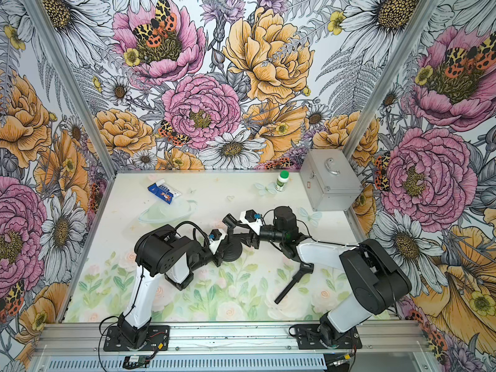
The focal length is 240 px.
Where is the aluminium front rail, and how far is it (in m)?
(186, 336), 0.774 m
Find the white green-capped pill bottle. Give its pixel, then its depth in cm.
(283, 178), 109.6 cm
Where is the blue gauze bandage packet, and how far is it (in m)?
(167, 194), 1.097 m
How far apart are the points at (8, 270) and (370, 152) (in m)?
1.346
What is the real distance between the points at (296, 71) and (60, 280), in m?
1.169
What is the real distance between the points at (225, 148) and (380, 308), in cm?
88.0
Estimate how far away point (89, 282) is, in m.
0.874
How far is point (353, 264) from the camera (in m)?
0.481
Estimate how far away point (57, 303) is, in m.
0.851
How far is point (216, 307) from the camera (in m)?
0.819
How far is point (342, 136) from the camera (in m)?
1.118
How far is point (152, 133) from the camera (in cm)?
109.7
